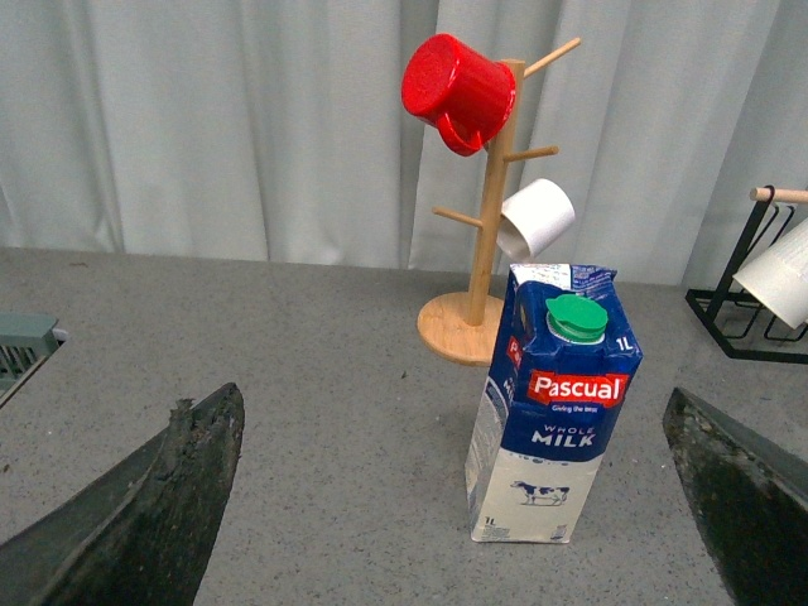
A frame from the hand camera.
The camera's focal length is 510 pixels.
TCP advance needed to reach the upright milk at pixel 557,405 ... 5 in
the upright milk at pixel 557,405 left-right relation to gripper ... Right
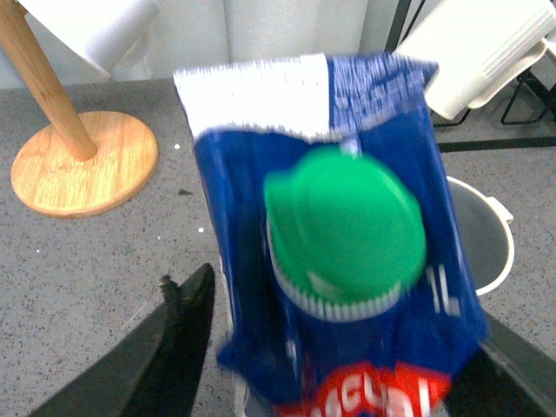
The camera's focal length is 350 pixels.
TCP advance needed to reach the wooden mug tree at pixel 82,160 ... 9 in
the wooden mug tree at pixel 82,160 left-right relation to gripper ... Left
